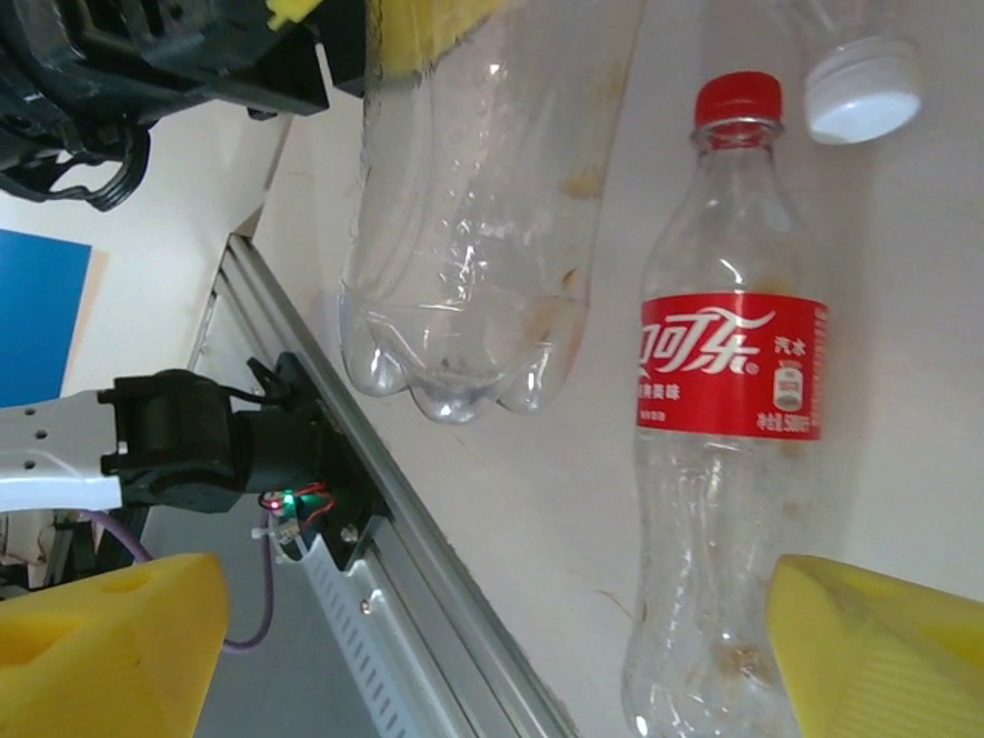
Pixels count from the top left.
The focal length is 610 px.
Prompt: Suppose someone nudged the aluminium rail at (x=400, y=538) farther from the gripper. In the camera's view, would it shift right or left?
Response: left

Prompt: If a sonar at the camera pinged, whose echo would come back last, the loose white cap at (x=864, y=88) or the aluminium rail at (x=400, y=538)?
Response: the aluminium rail

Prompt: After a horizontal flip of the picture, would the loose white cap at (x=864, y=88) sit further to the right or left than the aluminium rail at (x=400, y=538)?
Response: left

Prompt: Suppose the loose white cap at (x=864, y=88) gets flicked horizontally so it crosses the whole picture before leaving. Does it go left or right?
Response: left

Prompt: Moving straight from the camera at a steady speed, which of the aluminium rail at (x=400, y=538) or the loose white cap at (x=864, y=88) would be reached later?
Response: the aluminium rail

